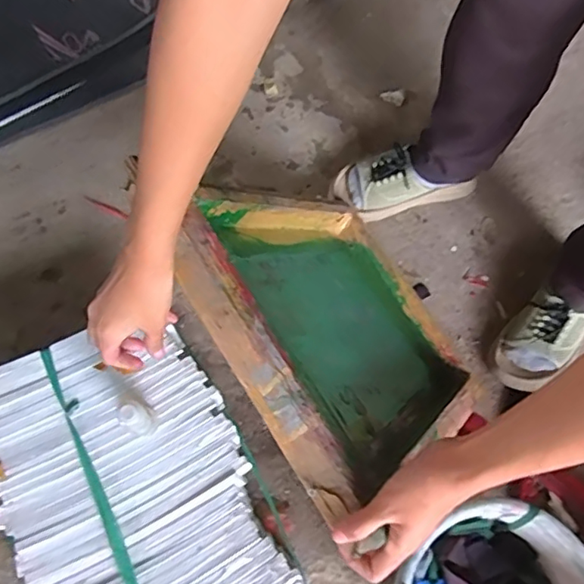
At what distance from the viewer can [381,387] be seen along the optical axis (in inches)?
25.35

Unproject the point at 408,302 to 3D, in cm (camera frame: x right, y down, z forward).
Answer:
(17.4, 1.6, 82.7)

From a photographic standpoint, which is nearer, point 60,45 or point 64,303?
point 64,303

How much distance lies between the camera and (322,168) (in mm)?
949

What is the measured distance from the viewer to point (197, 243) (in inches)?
18.45

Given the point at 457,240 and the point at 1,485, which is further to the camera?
the point at 457,240

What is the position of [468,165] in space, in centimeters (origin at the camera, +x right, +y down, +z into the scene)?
(25.4, -18.2, 80.0)

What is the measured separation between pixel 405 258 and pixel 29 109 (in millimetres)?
663

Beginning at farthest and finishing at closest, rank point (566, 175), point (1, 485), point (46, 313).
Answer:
point (566, 175)
point (46, 313)
point (1, 485)

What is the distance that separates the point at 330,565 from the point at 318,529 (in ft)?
0.156

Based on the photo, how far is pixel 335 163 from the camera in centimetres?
94.9

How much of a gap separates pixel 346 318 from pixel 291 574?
0.299 meters

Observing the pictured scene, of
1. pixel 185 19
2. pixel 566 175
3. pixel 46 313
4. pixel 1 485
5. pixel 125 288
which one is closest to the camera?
pixel 185 19

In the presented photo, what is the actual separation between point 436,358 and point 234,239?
35.3 centimetres

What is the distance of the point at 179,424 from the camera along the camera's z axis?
0.677 metres

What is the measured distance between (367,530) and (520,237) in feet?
2.129

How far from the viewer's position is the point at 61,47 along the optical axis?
3.093 ft

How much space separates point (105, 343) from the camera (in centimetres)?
45.1

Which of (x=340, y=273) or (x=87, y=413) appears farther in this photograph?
(x=340, y=273)

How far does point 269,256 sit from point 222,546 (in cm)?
33.5

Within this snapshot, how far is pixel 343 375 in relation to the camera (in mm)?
594

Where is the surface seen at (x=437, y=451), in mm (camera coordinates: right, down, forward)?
(105, 115, 400)

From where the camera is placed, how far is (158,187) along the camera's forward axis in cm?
36.9
